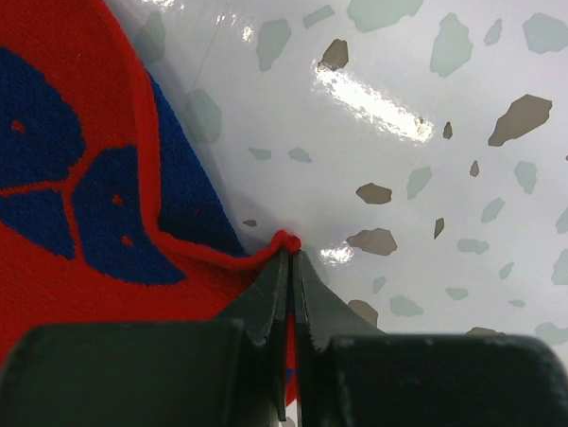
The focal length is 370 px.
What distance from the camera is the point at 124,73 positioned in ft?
0.40

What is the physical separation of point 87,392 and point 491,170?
0.15m

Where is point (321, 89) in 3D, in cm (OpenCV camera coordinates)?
(1.3, -4.3, 12.9)

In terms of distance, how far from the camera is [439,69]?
0.13 metres

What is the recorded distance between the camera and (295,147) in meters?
0.14

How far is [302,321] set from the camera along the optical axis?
8.0 centimetres

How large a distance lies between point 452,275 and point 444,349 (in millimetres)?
141

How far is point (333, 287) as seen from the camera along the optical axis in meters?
0.16

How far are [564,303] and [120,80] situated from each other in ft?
0.68

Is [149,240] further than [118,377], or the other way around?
[149,240]

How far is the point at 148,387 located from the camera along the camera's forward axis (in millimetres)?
30

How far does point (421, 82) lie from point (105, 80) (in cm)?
10.7

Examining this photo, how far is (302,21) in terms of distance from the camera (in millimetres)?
122

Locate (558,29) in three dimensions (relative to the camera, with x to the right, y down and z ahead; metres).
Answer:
(0.094, -0.063, 0.124)

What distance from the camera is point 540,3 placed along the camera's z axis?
0.398ft

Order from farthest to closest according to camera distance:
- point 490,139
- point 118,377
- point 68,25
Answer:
point 490,139 → point 68,25 → point 118,377

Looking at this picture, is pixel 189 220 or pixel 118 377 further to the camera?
pixel 189 220

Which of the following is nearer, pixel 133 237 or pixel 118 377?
pixel 118 377

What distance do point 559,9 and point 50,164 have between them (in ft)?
0.60

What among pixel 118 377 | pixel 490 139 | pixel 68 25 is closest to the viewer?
pixel 118 377

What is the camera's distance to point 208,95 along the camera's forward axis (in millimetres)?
129

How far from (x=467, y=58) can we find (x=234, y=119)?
0.08m

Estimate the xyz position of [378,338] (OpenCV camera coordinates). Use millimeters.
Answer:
(8, 11, 33)
